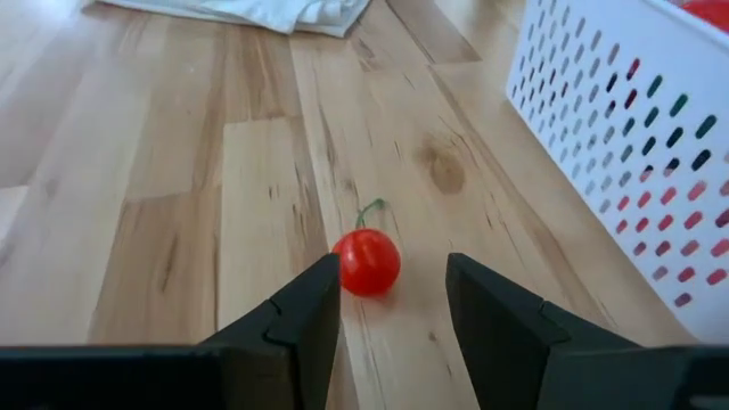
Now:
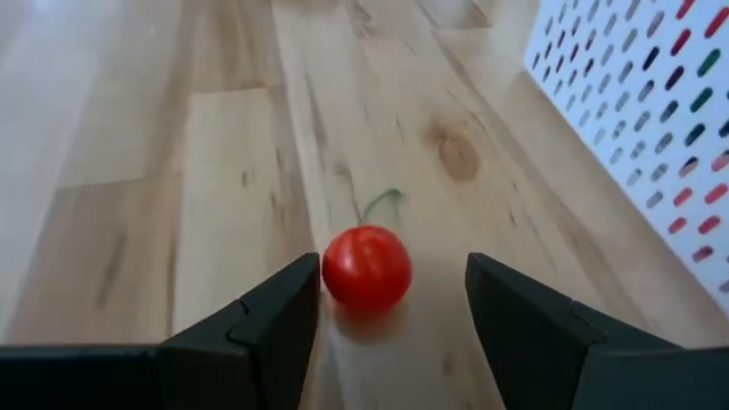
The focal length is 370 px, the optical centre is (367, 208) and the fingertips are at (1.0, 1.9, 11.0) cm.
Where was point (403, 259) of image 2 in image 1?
[394, 255]
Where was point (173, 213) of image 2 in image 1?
[215, 220]
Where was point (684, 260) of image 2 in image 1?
[628, 254]
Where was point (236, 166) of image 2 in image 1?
[263, 182]
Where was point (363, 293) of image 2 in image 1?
[362, 282]
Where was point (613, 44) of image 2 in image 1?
[582, 70]
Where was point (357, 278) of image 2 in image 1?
[356, 271]
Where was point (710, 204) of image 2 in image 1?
[642, 207]
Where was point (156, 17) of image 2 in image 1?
[195, 59]
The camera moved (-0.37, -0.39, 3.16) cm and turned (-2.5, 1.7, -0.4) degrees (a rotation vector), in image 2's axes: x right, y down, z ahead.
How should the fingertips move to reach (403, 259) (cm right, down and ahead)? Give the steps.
Same point in image 1: (394, 255)
Lens distortion: small
Corrected for the turn = (394, 255) rotated by (2.5, -1.7, 0.4) degrees = (383, 239)
Parallax in x = 383 - 403 = -20 px
Pixels from centre = 383 - 367 = 16 px
Depth = (focal length × move right - pixels from centre × move ahead) / parallax = (370 × (-0.37) - 16 × 3.16) / (-20) = (-136.9 - 50.56) / (-20) = -187.46 / (-20) = 9.4 cm
Right of the camera = (x - centre x) × depth / focal length = (403 - 367) × 9.4 / 370 = 0.9 cm
Down from the camera = (y - centre y) × depth / focal length = (259 - 208) × 9.4 / 370 = 1.3 cm
Offset = (right, down, depth) - fingertips = (0.9, 1.3, 9.4) - (1.0, 1.9, 11.0) = (-0.1, -0.6, -1.6) cm
Is that point where the fingertips would close? maybe
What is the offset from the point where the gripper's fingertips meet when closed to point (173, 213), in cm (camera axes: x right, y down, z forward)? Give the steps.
Same point in image 1: (215, 220)
Lens distortion: small
Corrected for the turn = (215, 220) rotated by (2.5, -1.7, 0.4) degrees = (202, 203)
Parallax in x = 202 - 173 = 29 px
Pixels from centre = 202 - 367 = -165 px
Depth = (focal length × move right - pixels from centre × move ahead) / parallax = (370 × (-0.37) - (-165) × 3.16) / 29 = (-136.9 - (-521.4)) / 29 = 384.5 / 29 = 13.3 cm
Right of the camera = (x - centre x) × depth / focal length = (173 - 367) × 13.3 / 370 = -7.0 cm
Down from the camera = (y - centre y) × depth / focal length = (213 - 208) × 13.3 / 370 = 0.2 cm
Offset = (right, down, depth) - fingertips = (-7.0, 0.2, 13.3) - (1.0, 1.9, 11.0) = (-8.0, -1.7, 2.3) cm
Is that point where the fingertips would close? no
